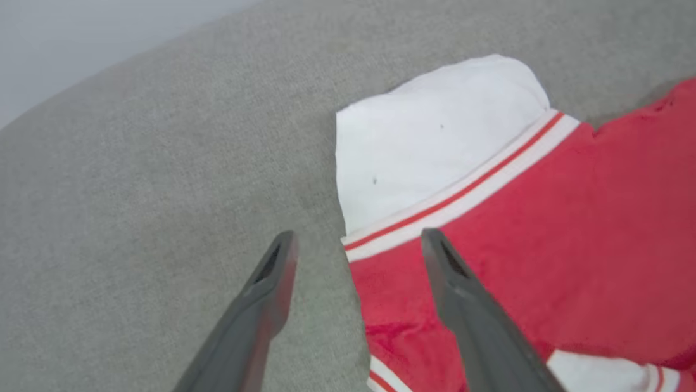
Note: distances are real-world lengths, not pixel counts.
- the spot at pixel (104,82) to the spot at pixel (314,384) straight line: 29.7 centimetres.
- the spot at pixel (170,296) depth estimate: 21.9 centimetres.
- the spot at pixel (532,249) depth (from camera): 19.6 centimetres.
- the spot at pixel (257,35) z-depth: 26.1 centimetres.
- 3D dist the spot at pixel (257,35) to the spot at pixel (474,5): 17.9 centimetres.
